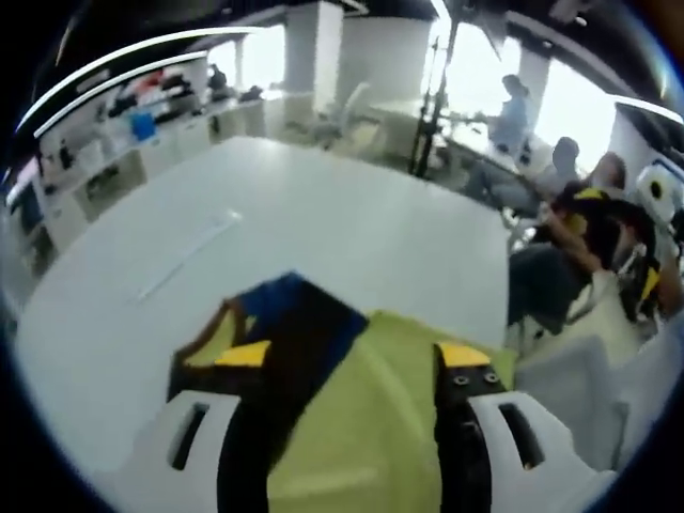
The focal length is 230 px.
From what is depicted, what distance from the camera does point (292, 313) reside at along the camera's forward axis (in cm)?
30.5

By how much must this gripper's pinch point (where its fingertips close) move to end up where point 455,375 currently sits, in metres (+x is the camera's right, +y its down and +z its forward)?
(0.043, -0.002, -0.053)

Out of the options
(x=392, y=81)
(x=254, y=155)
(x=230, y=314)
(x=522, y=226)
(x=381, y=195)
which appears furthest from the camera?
(x=392, y=81)

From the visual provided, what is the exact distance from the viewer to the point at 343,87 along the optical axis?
3790 mm

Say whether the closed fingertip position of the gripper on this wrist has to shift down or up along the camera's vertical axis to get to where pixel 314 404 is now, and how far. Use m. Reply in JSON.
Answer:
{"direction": "down", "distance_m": 0.129}

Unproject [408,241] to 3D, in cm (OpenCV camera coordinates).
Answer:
(11.6, -1.9, 44.5)

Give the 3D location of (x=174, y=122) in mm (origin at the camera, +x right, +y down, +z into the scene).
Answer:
(-1910, -1390, 1606)

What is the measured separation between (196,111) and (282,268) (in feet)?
8.059

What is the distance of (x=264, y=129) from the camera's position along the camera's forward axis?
2409 mm

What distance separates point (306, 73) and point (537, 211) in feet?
13.188

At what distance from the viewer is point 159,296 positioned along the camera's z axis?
29.0 centimetres

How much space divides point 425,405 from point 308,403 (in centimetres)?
14.3

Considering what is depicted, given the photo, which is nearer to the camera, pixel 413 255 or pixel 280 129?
pixel 413 255

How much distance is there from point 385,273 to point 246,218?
1.035 ft

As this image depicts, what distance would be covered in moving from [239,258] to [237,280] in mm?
52

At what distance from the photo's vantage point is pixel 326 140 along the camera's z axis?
1941mm

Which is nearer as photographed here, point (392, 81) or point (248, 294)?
point (248, 294)

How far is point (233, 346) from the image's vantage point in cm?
25.6

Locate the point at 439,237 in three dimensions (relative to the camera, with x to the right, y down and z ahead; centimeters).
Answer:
(19.1, -2.7, 46.1)

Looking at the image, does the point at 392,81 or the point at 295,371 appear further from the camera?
the point at 392,81

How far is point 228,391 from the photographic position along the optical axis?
6.5cm

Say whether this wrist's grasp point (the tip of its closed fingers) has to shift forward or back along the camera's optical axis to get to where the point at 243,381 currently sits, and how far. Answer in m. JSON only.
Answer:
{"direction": "back", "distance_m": 0.051}

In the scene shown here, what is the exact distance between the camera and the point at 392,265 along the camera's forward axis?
15.57 inches

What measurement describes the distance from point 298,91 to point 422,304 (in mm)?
4363

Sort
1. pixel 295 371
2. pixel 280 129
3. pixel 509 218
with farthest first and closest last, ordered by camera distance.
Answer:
pixel 280 129
pixel 509 218
pixel 295 371

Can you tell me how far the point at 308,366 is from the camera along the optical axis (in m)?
0.253

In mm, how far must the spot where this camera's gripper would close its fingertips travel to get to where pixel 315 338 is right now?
176
